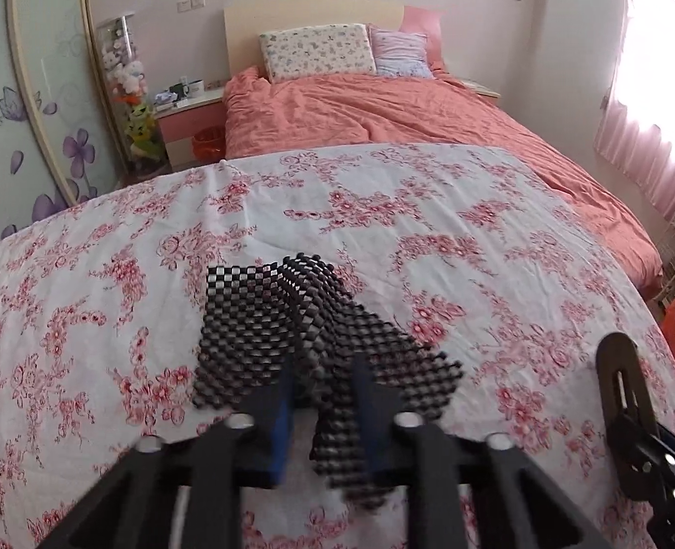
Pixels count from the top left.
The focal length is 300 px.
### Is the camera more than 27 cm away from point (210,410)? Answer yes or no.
no

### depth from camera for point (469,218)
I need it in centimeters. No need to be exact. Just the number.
21

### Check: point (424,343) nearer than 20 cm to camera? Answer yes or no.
yes

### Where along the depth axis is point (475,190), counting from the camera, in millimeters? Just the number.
238

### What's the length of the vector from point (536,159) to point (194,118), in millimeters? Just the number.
1705

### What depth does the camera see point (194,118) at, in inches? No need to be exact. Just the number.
56

